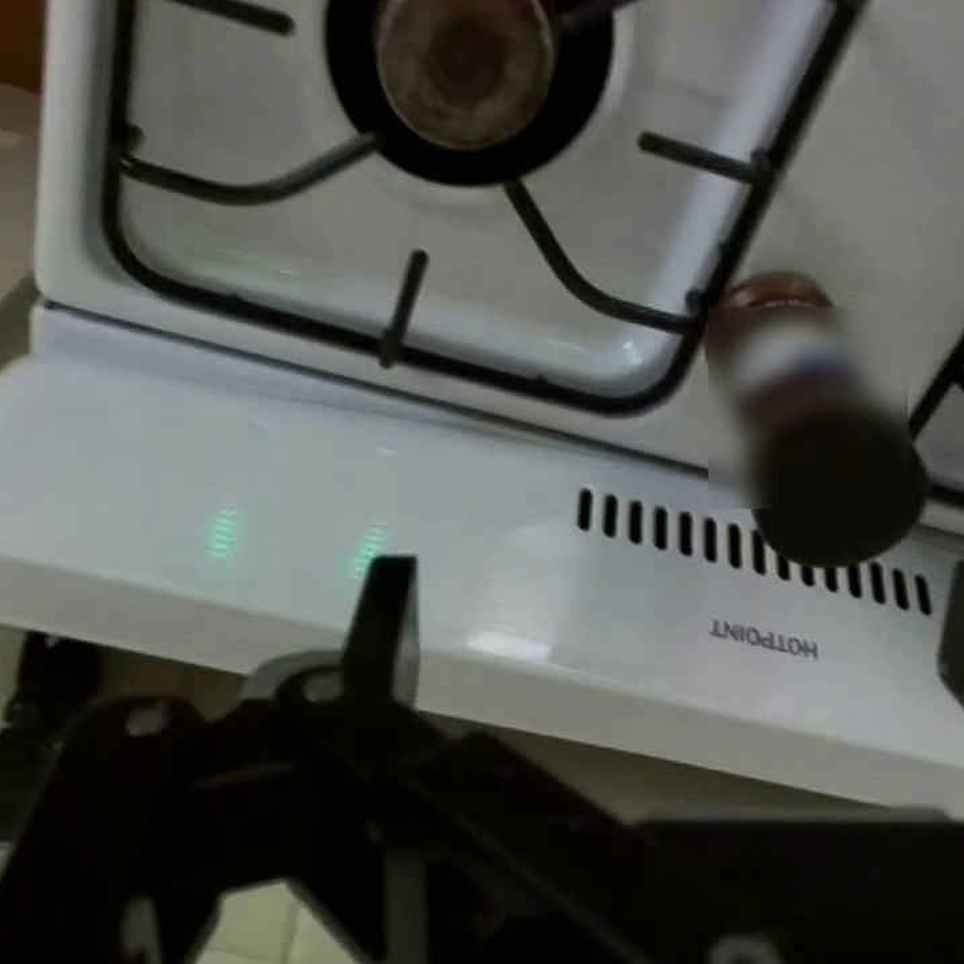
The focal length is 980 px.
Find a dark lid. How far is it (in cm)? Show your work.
Location: (837, 466)
Edge pixels: (755, 516), (916, 454)
Apparent size = √((916 - 755)² + (516 - 454)²) = 173 px
Physical size ≈ 4.7 cm
Depth = focal length × physical size / apparent size = 980 × 4.7 / 173 = 26.6 cm
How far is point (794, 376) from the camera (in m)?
0.31
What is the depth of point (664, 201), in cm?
37.2
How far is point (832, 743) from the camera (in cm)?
37.2
